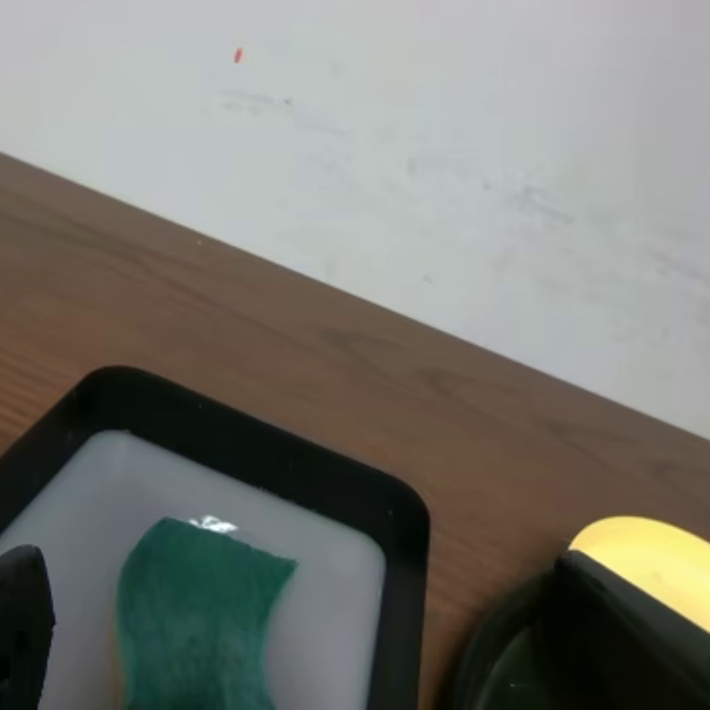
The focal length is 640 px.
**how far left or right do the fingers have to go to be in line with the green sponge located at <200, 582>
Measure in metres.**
0.038 metres left

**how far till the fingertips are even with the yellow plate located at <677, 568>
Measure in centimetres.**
roughly 20.5 centimetres

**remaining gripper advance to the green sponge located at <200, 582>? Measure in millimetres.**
roughly 117 millimetres

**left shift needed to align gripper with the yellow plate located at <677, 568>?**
no

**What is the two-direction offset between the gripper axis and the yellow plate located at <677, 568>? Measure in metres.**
0.219 metres right; 0.199 metres down

